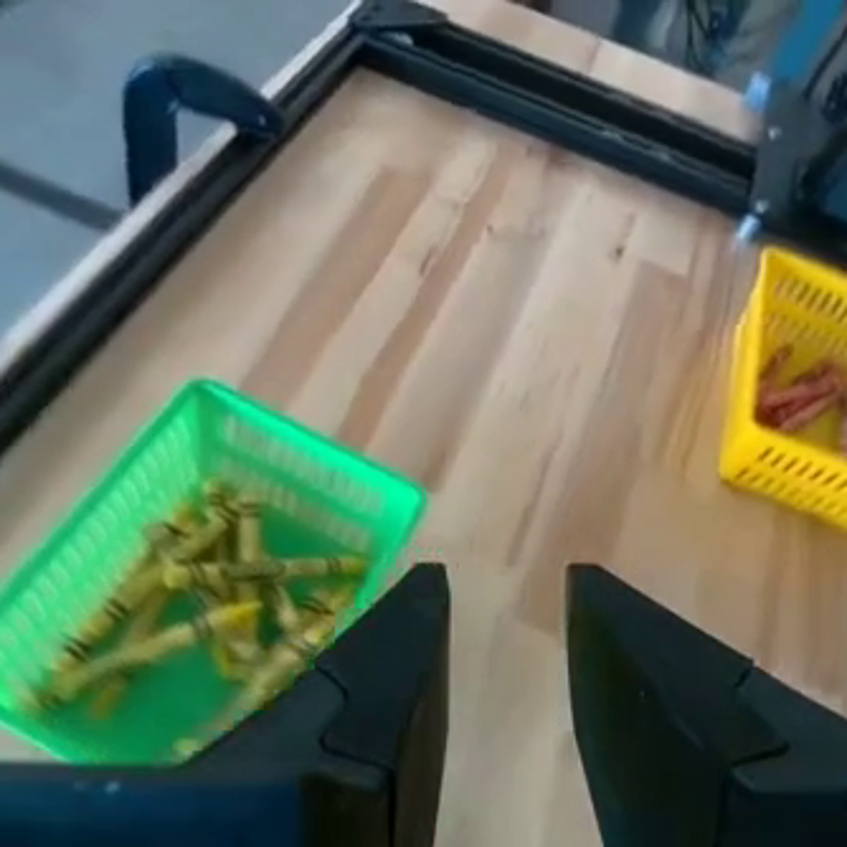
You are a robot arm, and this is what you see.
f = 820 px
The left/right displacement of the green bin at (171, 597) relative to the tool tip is one hundred twenty-one millimetres to the left.
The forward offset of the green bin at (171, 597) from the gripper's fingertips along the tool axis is one hundred ninety-nine millimetres.
